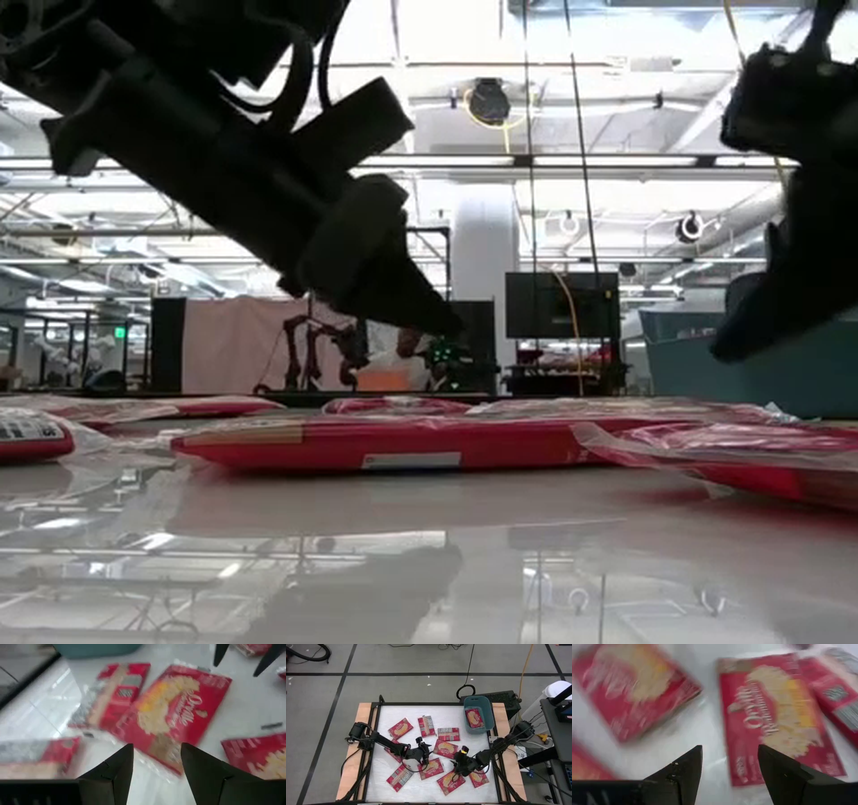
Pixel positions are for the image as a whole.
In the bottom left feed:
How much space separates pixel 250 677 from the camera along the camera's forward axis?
0.21 m

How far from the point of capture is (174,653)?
29.7 centimetres

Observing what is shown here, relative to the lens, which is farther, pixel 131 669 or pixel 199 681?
pixel 131 669

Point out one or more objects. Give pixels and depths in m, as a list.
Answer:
- label-up bag [112, 697]: 0.230 m
- picture-up bag [179, 711]: 0.183 m

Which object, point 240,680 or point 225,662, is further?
point 225,662

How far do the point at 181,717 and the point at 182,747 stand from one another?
0.08 m

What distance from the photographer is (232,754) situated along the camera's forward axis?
136 mm

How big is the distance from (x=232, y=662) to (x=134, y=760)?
229 mm

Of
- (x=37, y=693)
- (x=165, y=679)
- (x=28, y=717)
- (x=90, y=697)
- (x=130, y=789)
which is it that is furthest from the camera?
(x=37, y=693)

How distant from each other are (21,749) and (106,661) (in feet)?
0.82

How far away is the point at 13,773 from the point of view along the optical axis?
18.1 centimetres

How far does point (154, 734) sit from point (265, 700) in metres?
0.15

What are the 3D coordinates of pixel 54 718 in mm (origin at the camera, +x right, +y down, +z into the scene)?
(-159, -13, 255)

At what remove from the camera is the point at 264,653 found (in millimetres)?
229

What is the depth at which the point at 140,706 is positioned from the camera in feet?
0.66

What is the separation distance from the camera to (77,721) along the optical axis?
0.733 feet

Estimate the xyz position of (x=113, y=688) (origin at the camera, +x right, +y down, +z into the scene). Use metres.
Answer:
(-0.051, -0.063, 0.244)

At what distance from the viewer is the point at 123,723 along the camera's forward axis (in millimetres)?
193
